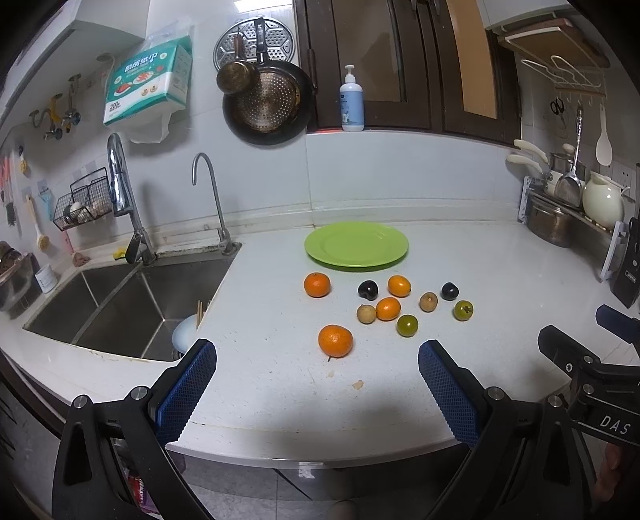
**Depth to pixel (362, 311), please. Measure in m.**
0.318

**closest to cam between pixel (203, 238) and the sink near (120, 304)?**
sink near (120, 304)

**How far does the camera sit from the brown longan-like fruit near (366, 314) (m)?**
0.315

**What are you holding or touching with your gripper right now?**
Nothing, the jaws are empty.

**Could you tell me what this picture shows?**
It shows a white kitchen counter with a green plate and scattered small round fruits, a sink on the left, pans hanging on the wall and black gripper jaws in the foreground.

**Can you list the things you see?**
I see a sink with taps, a green plate, small round fruits in orange, black, brown and green, hanging pans, a pump bottle, a green and white package, cupboards and a rack with pots and utensils.

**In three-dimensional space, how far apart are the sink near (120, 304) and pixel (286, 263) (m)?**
0.465

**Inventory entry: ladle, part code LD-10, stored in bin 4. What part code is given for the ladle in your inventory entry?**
LD-10

